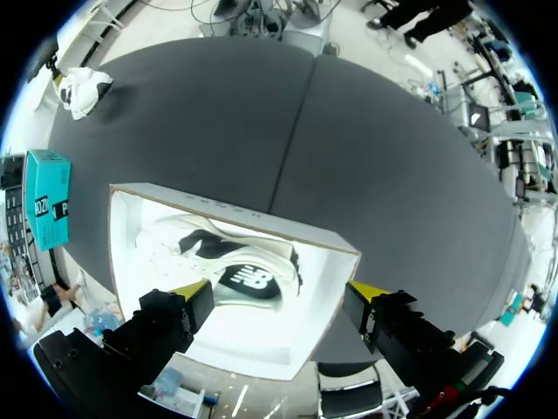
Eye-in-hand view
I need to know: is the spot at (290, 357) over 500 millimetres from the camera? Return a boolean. false
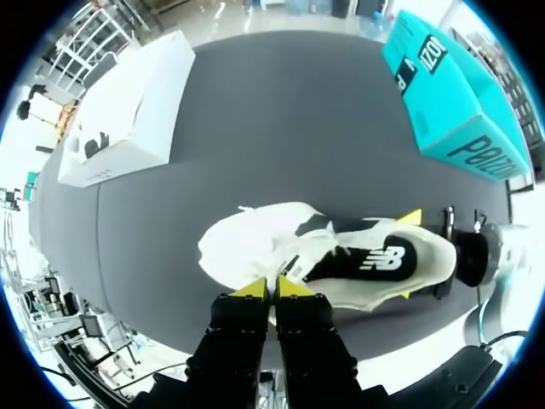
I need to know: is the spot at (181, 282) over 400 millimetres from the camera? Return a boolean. false
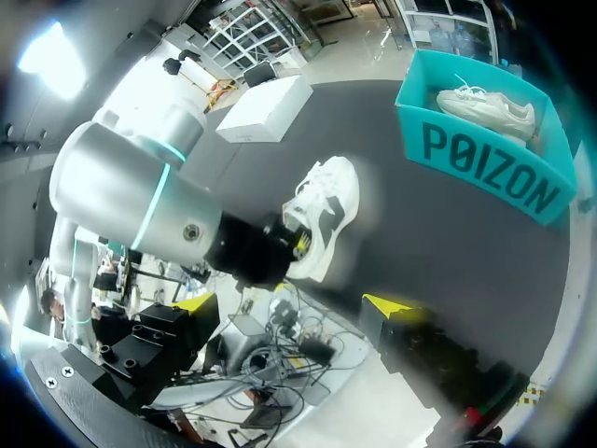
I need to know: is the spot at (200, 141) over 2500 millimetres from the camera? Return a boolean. false
